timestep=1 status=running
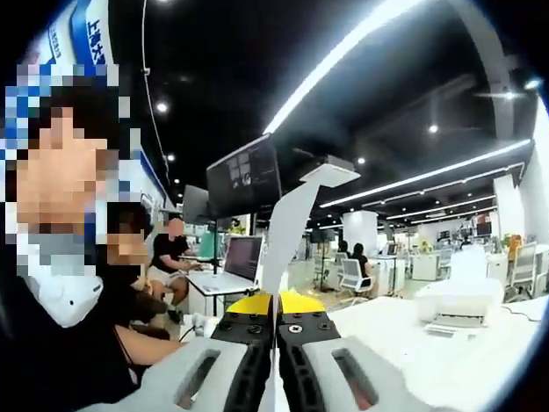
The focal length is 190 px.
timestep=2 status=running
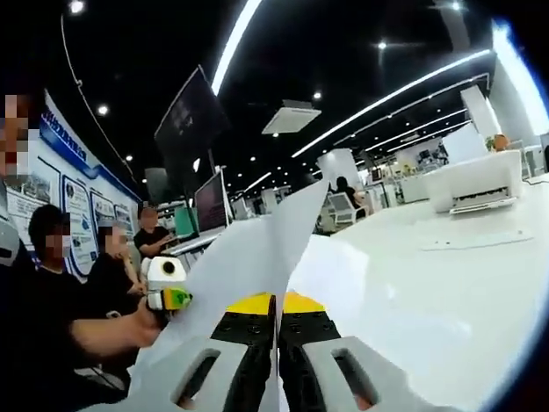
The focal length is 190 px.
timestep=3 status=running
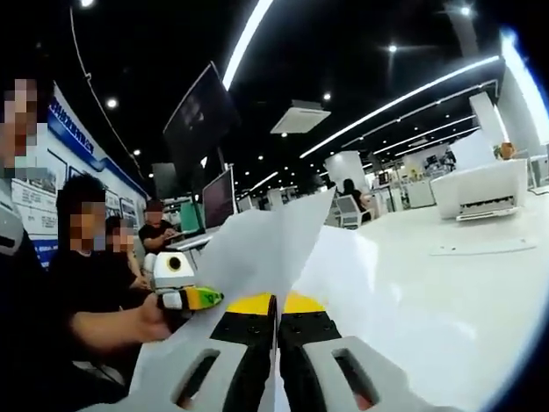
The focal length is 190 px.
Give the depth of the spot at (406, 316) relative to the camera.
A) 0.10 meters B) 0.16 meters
B
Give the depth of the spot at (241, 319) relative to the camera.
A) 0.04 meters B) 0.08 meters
B
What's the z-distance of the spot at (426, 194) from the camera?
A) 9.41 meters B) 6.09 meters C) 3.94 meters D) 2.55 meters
C
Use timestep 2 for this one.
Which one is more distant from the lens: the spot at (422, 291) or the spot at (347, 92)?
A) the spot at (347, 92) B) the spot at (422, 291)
A
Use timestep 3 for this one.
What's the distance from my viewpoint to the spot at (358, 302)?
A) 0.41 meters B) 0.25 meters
B
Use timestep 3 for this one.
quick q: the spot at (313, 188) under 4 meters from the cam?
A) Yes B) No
B
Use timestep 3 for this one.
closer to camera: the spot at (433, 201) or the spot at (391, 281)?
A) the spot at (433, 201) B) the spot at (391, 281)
B
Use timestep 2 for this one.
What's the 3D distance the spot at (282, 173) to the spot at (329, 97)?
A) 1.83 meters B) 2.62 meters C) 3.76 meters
B
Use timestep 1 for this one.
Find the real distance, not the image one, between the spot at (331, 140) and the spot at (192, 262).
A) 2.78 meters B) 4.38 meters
A
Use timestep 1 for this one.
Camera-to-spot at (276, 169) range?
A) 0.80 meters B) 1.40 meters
A
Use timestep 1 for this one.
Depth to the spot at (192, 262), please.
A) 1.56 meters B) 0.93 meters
A
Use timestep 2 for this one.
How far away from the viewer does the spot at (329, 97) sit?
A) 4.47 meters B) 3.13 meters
B
